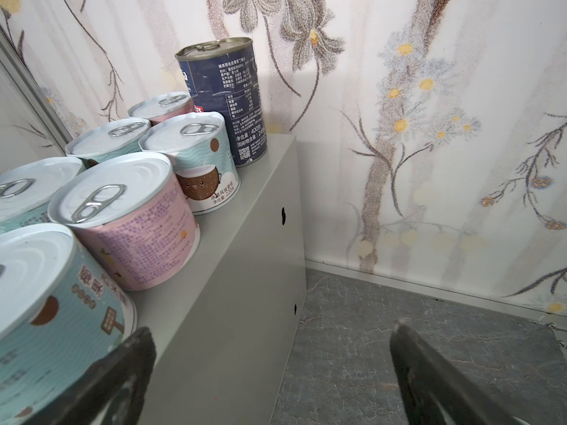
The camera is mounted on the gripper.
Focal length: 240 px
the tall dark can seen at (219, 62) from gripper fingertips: 21 cm.
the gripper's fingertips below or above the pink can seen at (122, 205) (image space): Below.
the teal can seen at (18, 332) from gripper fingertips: 10 cm.
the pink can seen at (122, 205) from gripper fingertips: 11 cm.
